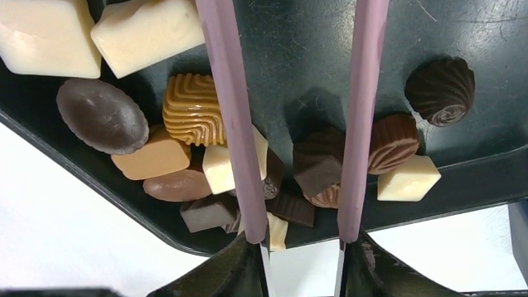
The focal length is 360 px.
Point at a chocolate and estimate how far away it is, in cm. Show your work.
Pixel: (438, 90)
Edges: (430, 65), (458, 121)
Apparent size = √((458 − 430)² + (121 − 65)²) = 63 px
Physical size ≈ 2.7 cm
Depth = focal length × physical size ÷ apparent size = 360 × 2.7 ÷ 63 = 15.4 cm
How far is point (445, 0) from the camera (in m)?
0.129
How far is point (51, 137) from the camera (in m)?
0.135
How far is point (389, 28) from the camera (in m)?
0.136
